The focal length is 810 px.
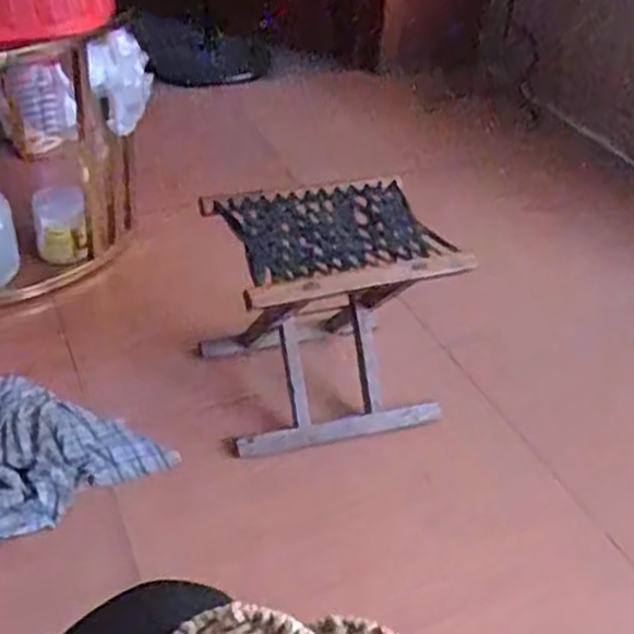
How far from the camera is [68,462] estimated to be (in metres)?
1.119

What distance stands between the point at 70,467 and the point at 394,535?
442mm

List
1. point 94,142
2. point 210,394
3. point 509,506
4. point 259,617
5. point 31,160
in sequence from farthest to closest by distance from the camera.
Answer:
point 31,160
point 94,142
point 210,394
point 509,506
point 259,617

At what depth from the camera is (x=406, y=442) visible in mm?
1154

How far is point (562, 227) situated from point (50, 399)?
1.005 m

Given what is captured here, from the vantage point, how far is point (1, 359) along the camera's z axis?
1.303 meters

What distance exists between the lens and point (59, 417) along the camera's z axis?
1168 millimetres

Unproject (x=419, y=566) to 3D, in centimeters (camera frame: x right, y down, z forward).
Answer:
(12.7, 31.0, 103.7)

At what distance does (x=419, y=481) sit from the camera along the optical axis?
110.2cm

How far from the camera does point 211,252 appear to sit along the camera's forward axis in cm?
140.2

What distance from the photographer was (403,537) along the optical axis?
3.483 ft

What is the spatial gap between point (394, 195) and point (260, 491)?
0.485 m

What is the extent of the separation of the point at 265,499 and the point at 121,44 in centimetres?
77.1

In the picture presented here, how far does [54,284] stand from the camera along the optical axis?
4.626 feet

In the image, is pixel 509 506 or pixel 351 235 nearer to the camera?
pixel 509 506

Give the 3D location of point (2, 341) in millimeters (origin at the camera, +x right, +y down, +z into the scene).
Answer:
(-527, 41, 1335)

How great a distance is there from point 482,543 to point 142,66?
36.34 inches

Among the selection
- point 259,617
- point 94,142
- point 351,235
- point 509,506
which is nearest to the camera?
point 259,617

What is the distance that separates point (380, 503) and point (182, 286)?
53.5 centimetres

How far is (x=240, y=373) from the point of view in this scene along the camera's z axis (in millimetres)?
1317

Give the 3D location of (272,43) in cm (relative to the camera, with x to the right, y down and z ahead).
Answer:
(-12.0, -73.7, 216.0)

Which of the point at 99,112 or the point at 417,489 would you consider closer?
the point at 417,489

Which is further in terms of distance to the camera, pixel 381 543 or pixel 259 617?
pixel 381 543
